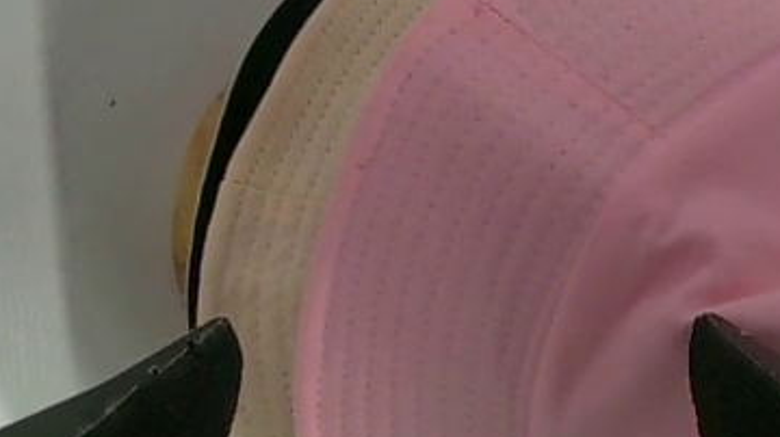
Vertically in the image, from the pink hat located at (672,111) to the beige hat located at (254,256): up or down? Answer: Down
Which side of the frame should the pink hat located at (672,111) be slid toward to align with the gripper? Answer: Left
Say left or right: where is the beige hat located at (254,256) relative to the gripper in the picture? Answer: Left
